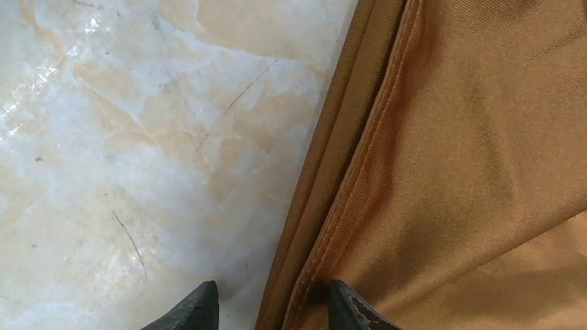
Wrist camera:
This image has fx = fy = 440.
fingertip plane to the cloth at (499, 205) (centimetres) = 2
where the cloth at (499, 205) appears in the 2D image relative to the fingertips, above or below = above
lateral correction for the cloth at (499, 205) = right
